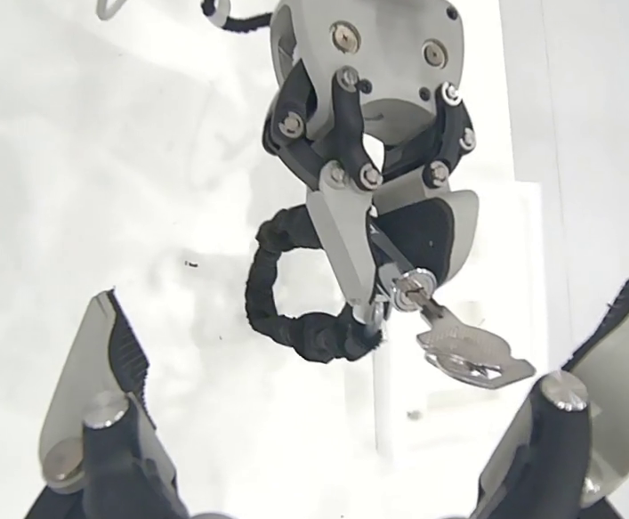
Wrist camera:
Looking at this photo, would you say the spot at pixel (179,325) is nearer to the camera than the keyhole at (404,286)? no
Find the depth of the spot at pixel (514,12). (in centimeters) 127.7 centimeters
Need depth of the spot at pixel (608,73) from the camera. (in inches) 53.7 inches
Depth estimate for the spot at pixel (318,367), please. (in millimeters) 458 millimeters
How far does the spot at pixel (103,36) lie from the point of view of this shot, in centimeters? 41.7 centimeters
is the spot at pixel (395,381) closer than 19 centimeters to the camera no
